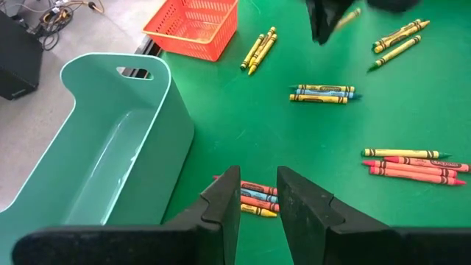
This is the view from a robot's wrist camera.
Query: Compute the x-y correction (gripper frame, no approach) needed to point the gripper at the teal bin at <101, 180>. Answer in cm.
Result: left: 22.0, down: 13.6
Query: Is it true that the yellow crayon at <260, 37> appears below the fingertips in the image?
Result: no
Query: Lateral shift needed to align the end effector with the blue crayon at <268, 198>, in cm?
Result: right: 2.8
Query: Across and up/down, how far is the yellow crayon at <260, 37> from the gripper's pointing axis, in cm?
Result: right: 2.9, up: 7.4
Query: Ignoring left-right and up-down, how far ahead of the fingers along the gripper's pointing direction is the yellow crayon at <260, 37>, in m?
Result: 0.356
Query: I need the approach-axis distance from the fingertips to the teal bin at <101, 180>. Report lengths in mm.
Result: 221
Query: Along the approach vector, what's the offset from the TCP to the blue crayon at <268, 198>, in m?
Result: 0.153
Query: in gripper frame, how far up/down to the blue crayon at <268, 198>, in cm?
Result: down: 11.9
